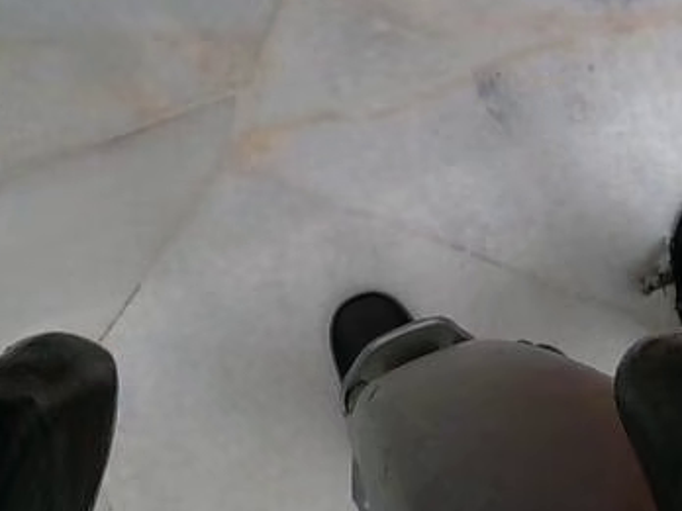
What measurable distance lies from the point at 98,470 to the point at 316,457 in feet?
1.725

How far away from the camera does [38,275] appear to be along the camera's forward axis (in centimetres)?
61.1

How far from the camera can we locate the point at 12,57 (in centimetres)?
60.9

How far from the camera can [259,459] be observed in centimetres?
60.7

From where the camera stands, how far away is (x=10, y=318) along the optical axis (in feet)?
2.008

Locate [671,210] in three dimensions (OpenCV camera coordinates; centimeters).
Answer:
(24.7, -3.3, 60.4)

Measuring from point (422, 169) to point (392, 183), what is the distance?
0.024 meters

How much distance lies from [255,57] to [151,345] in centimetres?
23.3

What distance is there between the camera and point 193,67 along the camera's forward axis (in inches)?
23.86

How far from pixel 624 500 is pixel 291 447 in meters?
0.527

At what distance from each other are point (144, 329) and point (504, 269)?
0.281 metres

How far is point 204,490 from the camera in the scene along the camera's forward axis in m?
0.609

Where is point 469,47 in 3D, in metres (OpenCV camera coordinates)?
(0.095, -0.153, 0.603)

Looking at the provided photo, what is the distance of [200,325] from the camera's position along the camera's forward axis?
608 millimetres

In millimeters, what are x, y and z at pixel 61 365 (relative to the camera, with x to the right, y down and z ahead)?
(-30, 12, 85)

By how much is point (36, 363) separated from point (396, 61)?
548 millimetres

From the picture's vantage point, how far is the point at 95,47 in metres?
0.608

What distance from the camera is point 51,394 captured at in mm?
77
